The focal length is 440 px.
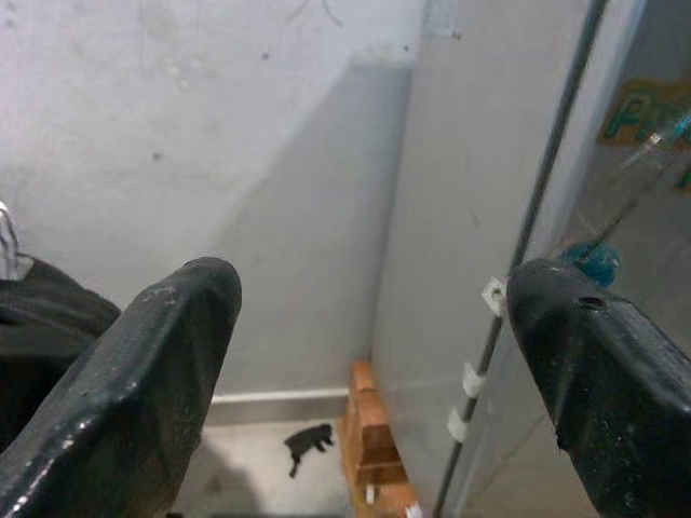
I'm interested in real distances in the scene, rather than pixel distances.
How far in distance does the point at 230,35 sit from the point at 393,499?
2.669ft

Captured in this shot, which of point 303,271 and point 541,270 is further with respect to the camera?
point 303,271

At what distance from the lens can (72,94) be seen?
66.3 cm

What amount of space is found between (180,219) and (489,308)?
57.7cm

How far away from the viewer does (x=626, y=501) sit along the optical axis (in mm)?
65

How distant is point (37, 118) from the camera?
665 millimetres

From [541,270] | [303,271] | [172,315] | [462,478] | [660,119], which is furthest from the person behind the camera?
[303,271]

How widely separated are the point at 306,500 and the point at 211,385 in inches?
37.41

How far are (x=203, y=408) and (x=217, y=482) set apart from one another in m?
0.97

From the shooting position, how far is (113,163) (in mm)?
726

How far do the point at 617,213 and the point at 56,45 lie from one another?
0.76 m

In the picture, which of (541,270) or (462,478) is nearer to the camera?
(541,270)

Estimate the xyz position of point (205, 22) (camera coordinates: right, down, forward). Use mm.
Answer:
(-221, -356, 660)

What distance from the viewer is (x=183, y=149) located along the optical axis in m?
0.74

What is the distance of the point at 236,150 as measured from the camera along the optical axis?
2.507ft

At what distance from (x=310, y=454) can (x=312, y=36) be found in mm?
858

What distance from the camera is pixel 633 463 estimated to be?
6.2 cm

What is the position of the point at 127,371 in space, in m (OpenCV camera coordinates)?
(-0.030, 0.016, 0.059)

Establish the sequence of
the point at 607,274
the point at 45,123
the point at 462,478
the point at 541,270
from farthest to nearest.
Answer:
1. the point at 45,123
2. the point at 462,478
3. the point at 607,274
4. the point at 541,270

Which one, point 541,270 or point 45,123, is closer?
point 541,270

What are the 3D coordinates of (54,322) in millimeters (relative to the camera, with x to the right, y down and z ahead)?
(-318, 71, 465)

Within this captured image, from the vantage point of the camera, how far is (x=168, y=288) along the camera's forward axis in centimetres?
7.7

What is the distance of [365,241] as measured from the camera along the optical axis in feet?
2.94
